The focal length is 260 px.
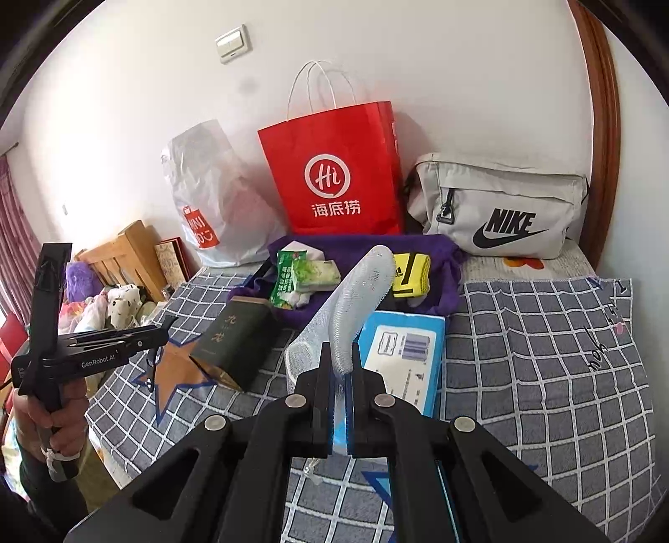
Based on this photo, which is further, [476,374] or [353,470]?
[476,374]

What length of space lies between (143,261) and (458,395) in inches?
42.66

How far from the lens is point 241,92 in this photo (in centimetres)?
44.3

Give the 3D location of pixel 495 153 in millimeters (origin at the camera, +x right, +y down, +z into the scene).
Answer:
(319, -269, 407)

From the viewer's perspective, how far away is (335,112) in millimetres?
349

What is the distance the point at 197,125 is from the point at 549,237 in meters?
0.657

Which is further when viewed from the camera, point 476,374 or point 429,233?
point 429,233

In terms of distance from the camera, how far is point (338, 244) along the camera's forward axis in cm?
49.4

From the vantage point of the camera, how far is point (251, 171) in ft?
1.894

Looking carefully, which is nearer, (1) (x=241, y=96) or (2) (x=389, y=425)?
(2) (x=389, y=425)

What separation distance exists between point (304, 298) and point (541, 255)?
0.433 metres

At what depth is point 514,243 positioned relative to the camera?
1.209 ft

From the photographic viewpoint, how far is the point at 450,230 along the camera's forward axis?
0.409 metres

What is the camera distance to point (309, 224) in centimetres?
51.3

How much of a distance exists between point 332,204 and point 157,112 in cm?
65.9

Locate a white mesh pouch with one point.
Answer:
[356, 301]

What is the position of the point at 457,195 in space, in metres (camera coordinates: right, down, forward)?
(0.196, -0.149, 0.380)

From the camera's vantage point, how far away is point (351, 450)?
67 mm
